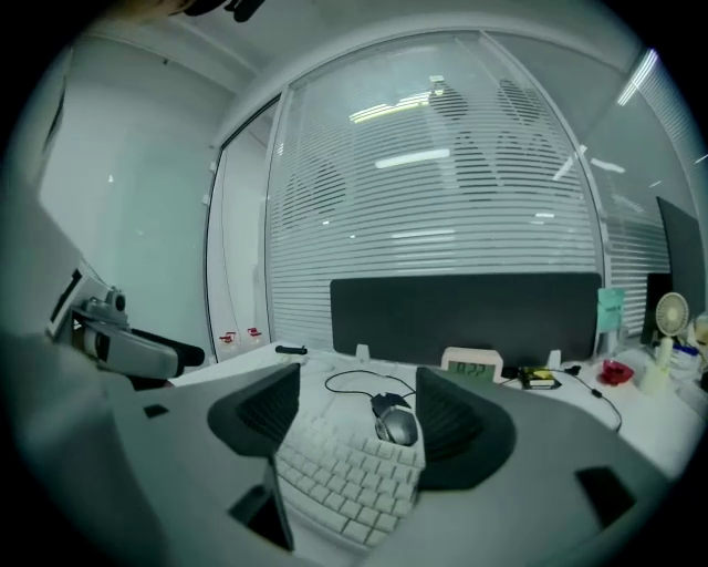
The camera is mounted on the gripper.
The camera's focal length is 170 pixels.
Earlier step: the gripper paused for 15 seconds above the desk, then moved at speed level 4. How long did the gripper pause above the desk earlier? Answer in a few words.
15 seconds
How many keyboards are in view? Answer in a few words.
One keyboard.
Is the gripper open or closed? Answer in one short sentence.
The gripper is open.
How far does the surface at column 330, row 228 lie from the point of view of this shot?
About 58 centimetres.
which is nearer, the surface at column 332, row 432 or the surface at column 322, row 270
The surface at column 332, row 432.
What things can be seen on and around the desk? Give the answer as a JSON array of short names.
["keyboard", "mouse", "digital clock", "black panel", "small fan", "red object", "black cable", "window blinds"]
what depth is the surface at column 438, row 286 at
About 38 centimetres.
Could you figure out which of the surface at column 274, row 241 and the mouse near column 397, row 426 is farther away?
The surface at column 274, row 241.
